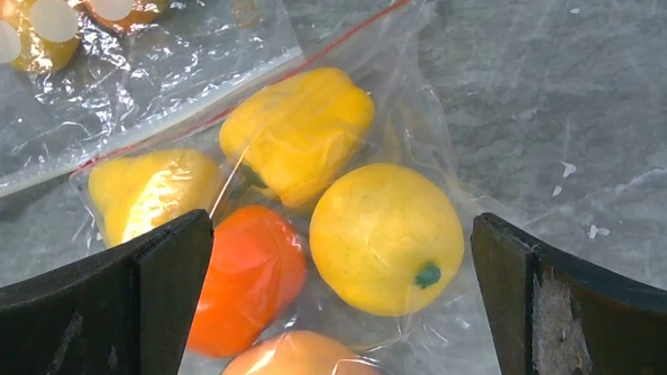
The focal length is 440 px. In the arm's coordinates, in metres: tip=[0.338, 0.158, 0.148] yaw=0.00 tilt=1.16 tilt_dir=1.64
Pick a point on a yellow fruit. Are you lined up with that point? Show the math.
Yellow fruit: at (385, 227)
Going straight down, the gripper lands at: (371, 237)
Offset right in the image ≈ 0.007 m
Offset up in the image ≈ 0.005 m
Image right, in the arm's axes = (cos(yaw), sin(yaw)) = (cos(0.00), sin(0.00)) = (1.000, 0.000)
Image up, in the arm's axes = (-sin(yaw), cos(yaw)) = (0.000, 1.000)
Move = offset right × image right + offset up × image up = 0.007 × (1.000, 0.000) + 0.005 × (0.000, 1.000) = (0.007, 0.005) m
Target = tip + move = (0.338, 0.158) + (0.007, 0.005) = (0.345, 0.163) m
Length of the move = √(0.007² + 0.005²) = 0.009 m
Lined up (within 0.02 m)? 0.009 < 0.02, so yes
